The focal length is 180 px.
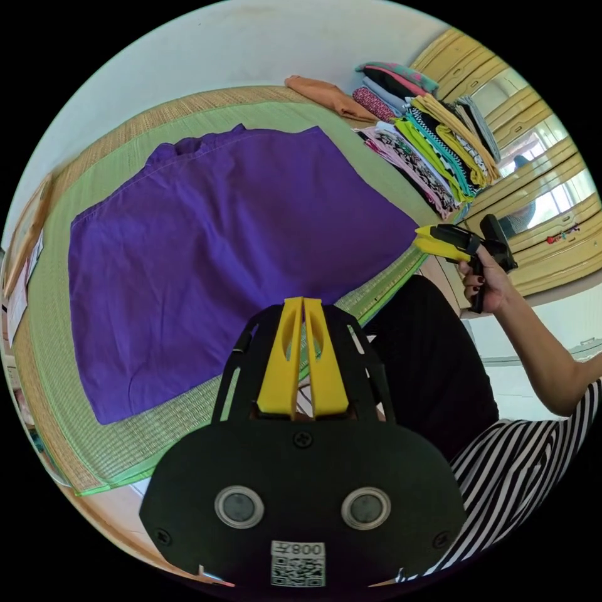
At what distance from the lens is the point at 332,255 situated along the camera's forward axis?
0.268 m

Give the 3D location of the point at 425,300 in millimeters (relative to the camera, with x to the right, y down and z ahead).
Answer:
(259, -14, 317)

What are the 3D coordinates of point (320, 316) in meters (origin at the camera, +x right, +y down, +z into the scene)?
(0.010, 0.006, 0.105)

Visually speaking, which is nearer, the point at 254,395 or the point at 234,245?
the point at 254,395

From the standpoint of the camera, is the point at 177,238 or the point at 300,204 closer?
the point at 177,238

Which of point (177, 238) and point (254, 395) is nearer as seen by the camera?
point (254, 395)

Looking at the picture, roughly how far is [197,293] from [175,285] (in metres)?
0.036

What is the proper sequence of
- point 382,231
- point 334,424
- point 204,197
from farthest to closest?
point 382,231 > point 204,197 > point 334,424

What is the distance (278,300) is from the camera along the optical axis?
0.223 meters

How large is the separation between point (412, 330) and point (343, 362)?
308mm

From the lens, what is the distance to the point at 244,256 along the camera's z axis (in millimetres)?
223

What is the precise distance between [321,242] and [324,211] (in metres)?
0.076

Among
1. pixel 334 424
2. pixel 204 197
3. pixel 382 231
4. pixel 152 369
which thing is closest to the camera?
pixel 334 424

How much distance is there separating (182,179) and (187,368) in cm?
31.3

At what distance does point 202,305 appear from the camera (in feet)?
0.651

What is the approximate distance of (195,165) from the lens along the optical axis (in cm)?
22.9

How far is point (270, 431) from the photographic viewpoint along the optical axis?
0.159 feet

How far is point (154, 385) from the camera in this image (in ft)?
0.522

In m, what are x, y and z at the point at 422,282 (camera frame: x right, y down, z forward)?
(0.268, -0.053, 0.335)

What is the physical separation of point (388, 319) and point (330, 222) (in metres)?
0.232

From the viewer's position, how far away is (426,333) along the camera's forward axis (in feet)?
0.952

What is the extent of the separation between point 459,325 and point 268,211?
420 mm

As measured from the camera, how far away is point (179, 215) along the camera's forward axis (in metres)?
0.208
